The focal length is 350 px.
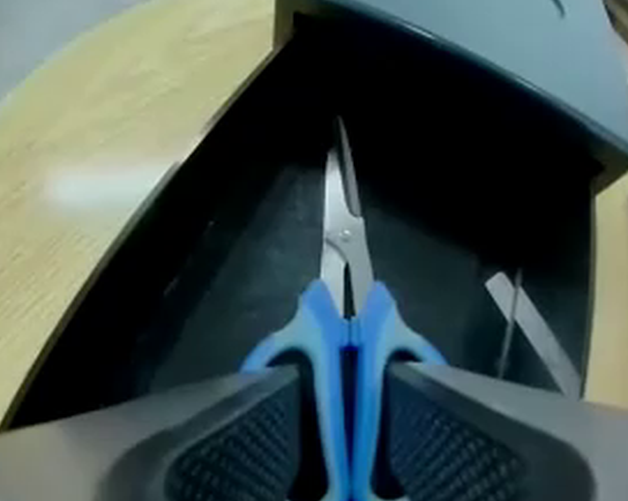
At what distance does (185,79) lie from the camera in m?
0.179

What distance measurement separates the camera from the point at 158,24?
0.192m

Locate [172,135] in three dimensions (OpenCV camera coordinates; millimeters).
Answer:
(-73, -57, 165)

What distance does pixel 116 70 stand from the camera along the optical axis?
0.175 metres

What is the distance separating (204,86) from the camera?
0.586ft

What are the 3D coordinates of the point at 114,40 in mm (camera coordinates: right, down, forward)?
(-131, -130, 183)

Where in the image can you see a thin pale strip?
(536,331)

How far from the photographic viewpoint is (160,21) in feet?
0.633

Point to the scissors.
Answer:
[345,365]

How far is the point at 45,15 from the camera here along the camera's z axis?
1176 millimetres

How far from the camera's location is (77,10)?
119.8 centimetres

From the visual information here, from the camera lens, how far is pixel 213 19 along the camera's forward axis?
0.650 feet
